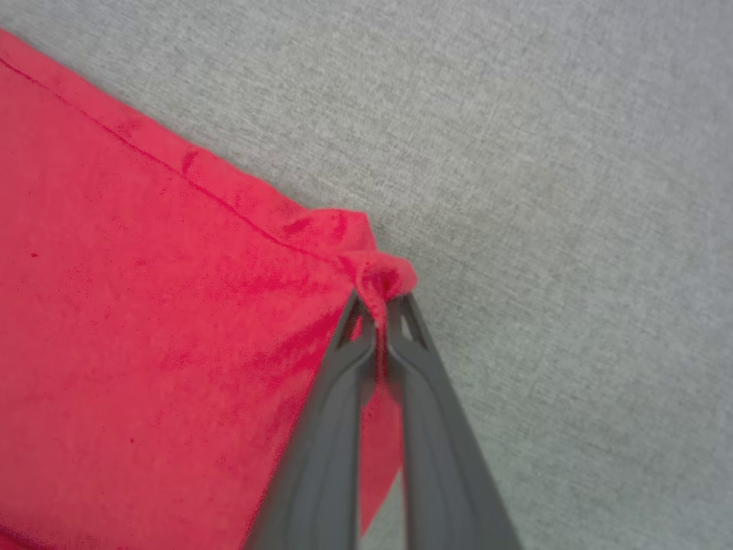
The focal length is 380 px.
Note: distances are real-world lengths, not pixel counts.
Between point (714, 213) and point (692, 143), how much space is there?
0.029 meters

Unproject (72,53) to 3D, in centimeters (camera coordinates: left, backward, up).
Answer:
(10.5, -12.9, 7.9)

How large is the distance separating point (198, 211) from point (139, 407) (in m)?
0.068

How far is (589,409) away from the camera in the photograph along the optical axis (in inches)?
5.09

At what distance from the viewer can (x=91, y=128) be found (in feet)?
0.415

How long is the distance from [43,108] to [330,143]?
0.328ft

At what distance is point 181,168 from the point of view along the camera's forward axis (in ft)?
0.410

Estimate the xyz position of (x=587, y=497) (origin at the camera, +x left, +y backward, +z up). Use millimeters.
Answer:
(-79, -128, -80)

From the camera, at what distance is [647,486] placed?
12.9cm

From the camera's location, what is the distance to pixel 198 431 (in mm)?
123

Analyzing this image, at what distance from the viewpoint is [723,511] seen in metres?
0.131

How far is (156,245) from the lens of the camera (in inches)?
4.93

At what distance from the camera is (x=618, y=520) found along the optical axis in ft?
0.422

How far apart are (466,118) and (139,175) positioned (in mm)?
116

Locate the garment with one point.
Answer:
[380, 276]
